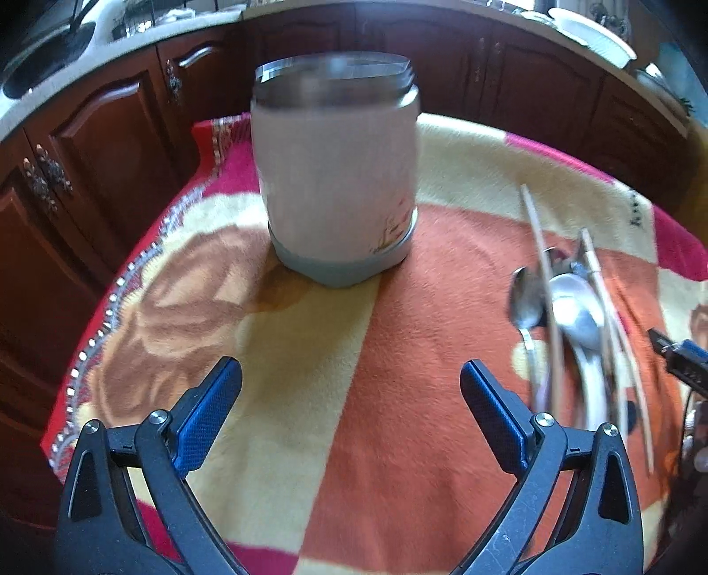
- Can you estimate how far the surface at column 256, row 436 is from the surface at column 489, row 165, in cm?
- Around 28.2 centimetres
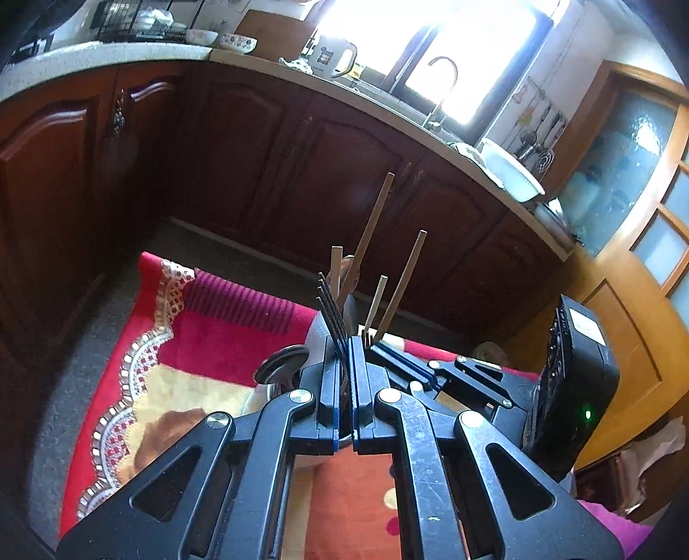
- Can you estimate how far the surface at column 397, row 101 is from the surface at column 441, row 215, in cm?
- Around 69.9 centimetres
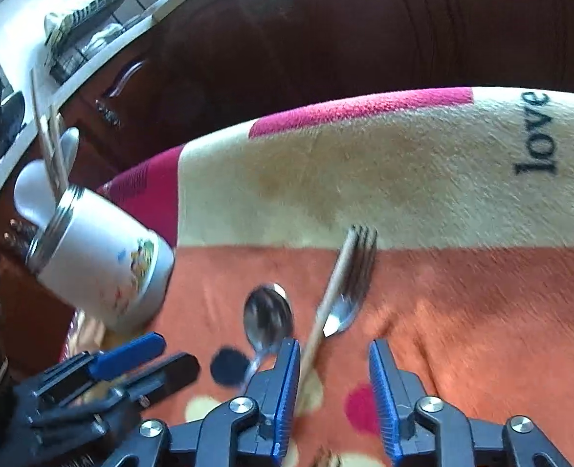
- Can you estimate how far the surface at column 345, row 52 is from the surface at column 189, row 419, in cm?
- Around 91.1 centimetres
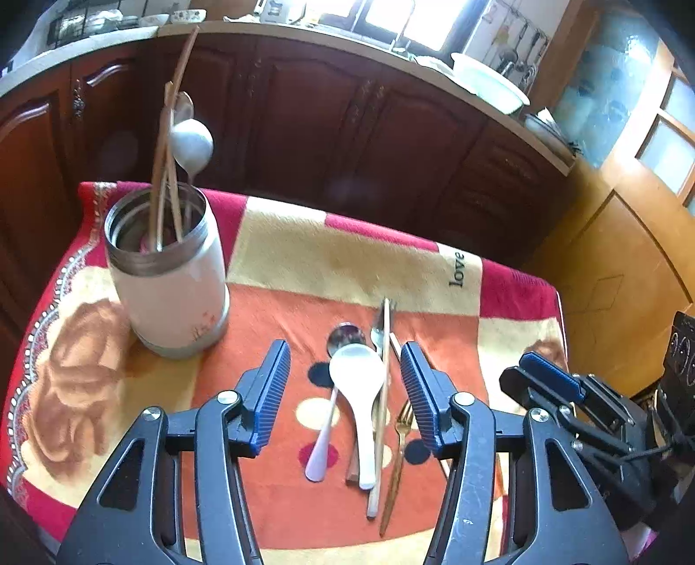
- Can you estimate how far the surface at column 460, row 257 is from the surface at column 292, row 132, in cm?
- Around 75.4 centimetres
